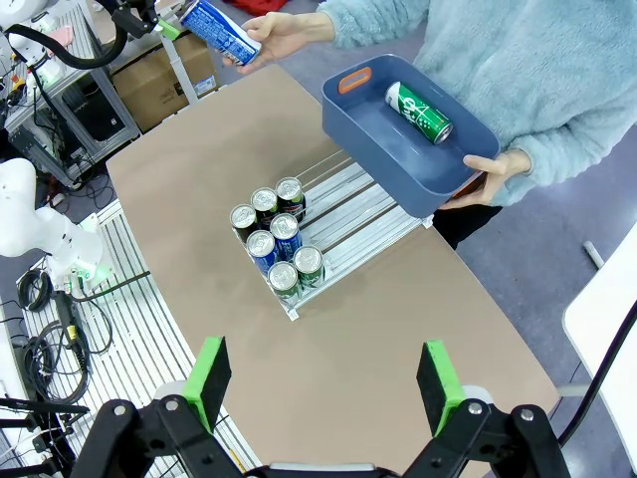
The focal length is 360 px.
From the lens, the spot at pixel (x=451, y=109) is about 0.581 metres away.
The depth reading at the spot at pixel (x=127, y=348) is 0.842 metres.
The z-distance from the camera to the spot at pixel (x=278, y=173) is 0.850 metres.
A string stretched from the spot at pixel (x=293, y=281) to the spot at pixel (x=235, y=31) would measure 0.421 metres.
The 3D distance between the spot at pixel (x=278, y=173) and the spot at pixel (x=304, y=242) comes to 0.193 metres.
